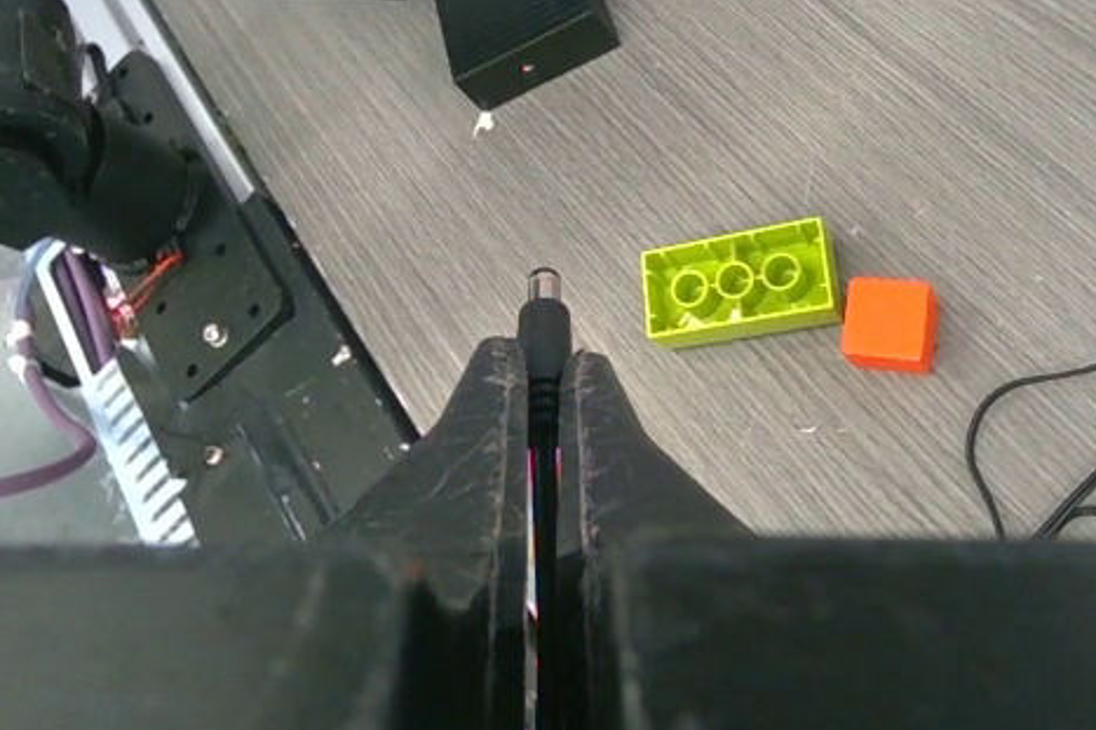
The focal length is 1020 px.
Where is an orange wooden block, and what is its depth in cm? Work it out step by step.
Position in the image: (890, 303)
Edges: (846, 319), (937, 328)
Size in the image = √((937 − 846)² + (328 − 319)²) = 91 px
Physical size ≈ 2.7 cm
Distance from the camera = focal length × physical size / size in the image = 1020 × 2.7 / 91 = 30.3 cm
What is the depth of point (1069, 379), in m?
0.310
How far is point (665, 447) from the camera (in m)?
0.357
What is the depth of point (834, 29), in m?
0.380
